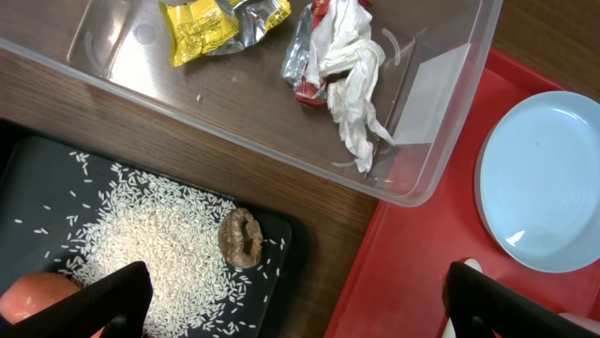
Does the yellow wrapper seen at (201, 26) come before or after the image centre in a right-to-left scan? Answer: after
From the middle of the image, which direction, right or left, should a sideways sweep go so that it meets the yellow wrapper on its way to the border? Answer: left
